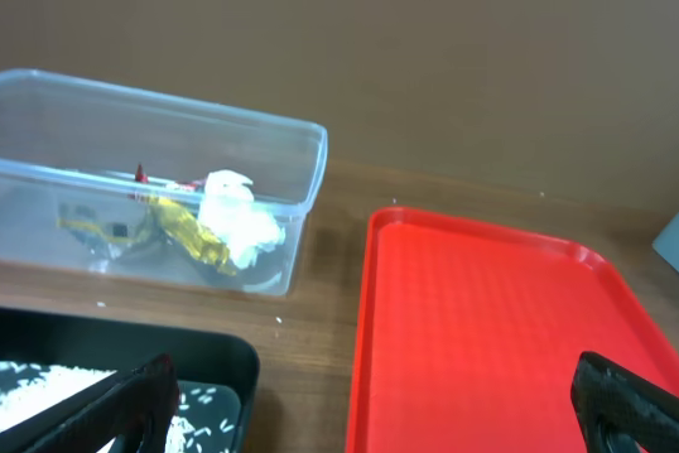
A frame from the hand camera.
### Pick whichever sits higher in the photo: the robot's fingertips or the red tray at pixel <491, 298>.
the red tray at pixel <491, 298>

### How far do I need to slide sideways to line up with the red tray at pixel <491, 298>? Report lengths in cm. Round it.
right by 12 cm

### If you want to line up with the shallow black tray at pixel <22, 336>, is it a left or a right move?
left

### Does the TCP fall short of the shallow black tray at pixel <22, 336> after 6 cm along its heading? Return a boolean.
true

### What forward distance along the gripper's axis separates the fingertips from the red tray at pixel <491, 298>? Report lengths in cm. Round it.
27 cm

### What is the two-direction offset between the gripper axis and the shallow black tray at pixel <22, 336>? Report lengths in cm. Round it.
left by 22 cm, then down by 10 cm

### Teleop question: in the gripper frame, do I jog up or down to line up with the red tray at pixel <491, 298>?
down

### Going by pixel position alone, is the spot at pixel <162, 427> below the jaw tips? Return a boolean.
true

